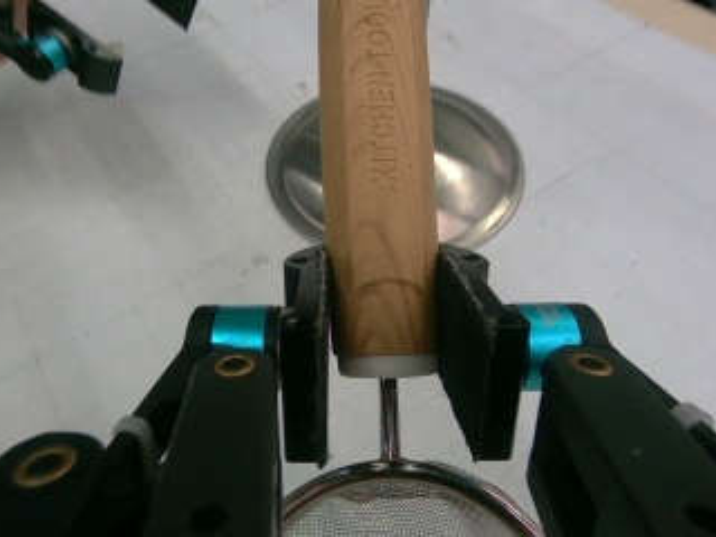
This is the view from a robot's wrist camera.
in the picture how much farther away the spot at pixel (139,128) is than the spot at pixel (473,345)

About 233 millimetres

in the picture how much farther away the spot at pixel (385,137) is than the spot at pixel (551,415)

About 25 millimetres

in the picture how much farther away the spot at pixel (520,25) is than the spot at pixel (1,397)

About 168 millimetres

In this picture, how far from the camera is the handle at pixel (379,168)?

About 88 millimetres

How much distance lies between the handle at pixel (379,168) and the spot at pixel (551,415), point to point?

About 49 millimetres

